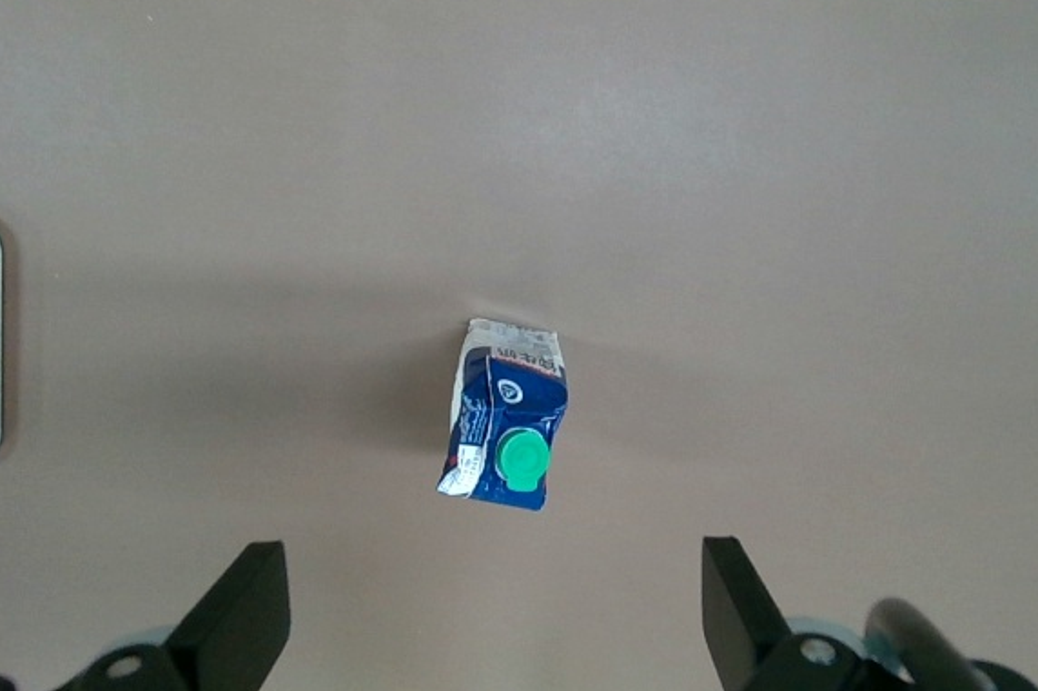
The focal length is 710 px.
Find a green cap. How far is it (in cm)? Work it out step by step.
Location: (523, 450)
Opposite edges: (522, 428), (522, 492)
Size in pixels = 492 − 428 = 64 px
Real size ≈ 3.7 cm
Distance = focal length × real size ÷ size in pixels = 710 × 3.7 ÷ 64 = 41.0 cm
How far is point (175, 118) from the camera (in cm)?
56.5
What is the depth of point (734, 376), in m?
0.624
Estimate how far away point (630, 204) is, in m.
0.597
